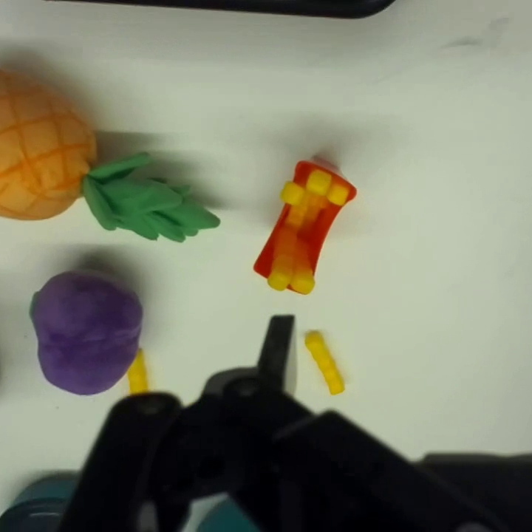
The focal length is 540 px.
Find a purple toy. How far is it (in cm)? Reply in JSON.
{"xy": [86, 311], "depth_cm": 34.1}
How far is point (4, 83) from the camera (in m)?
0.296
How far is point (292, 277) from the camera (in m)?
0.313
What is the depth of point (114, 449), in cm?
9.6
